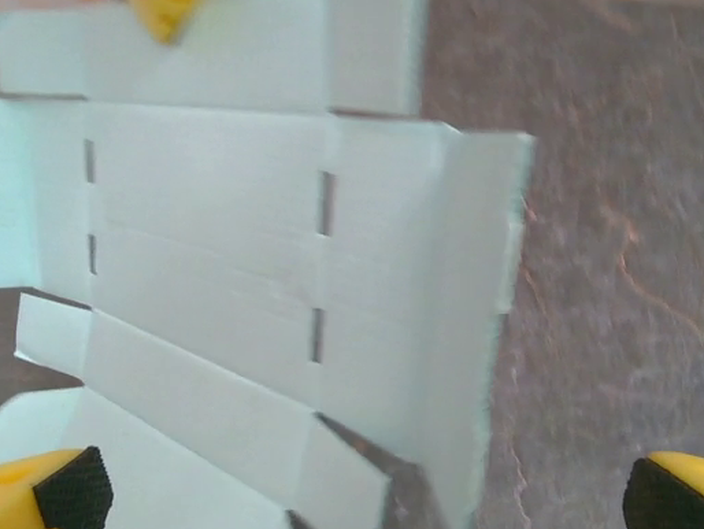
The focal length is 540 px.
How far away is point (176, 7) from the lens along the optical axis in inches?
7.14

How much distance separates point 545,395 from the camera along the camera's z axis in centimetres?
29.2

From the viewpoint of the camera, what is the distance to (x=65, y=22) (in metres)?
0.233

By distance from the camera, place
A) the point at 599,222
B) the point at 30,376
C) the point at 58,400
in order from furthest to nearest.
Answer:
the point at 599,222
the point at 30,376
the point at 58,400

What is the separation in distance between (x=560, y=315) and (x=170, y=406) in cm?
22.6

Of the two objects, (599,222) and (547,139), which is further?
(547,139)

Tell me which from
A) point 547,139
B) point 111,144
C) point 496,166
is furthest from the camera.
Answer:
point 547,139

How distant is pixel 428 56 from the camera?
1.708ft

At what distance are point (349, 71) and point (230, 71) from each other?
0.171 ft

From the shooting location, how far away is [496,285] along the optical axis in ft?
0.376

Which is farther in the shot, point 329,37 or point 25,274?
point 25,274

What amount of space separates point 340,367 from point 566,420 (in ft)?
0.544

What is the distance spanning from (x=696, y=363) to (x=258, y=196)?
26.0 cm

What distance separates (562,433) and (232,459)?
17.1cm

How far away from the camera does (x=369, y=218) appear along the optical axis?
16.1cm

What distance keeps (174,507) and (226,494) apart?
0.026m

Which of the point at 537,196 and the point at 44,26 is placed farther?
the point at 537,196

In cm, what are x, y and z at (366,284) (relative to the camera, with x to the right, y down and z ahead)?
(0.4, 0.6, 16.5)

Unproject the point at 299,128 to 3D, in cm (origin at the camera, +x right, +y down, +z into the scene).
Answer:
(-1.7, -4.4, 17.5)

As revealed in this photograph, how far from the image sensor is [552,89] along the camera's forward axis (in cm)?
46.7

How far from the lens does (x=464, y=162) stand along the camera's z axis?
0.429ft

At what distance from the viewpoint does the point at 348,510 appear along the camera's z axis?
0.169 m

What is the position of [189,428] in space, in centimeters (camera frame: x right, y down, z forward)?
(-6.8, 6.9, 22.7)
